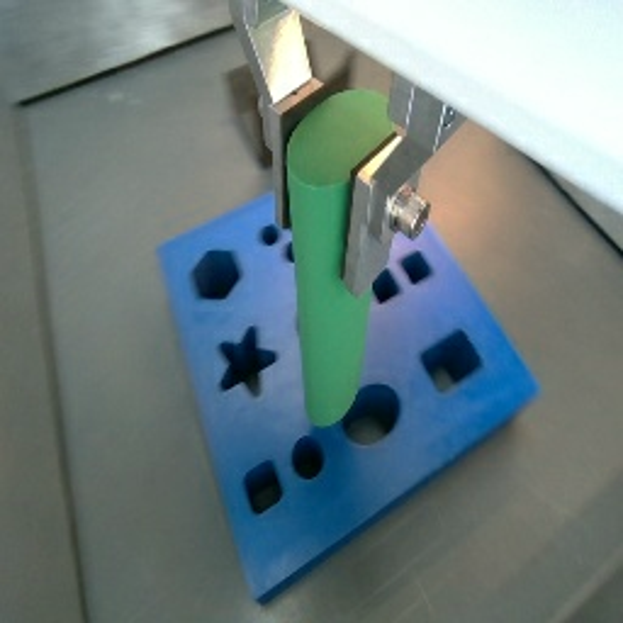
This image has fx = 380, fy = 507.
Along the camera's viewing axis, the point at (453, 281) is 315 mm out.
Of the pair the point at (312, 186) and the point at (412, 322), the one farther out is the point at (412, 322).
Relative to the camera, the point at (439, 247) sits at a depth of 331 mm.
The camera is separated from the point at (83, 466) by 306 mm.
The image puts the point at (40, 431) at a depth of 302 mm.
The distance between the lens and the point at (25, 385) is 312 mm.
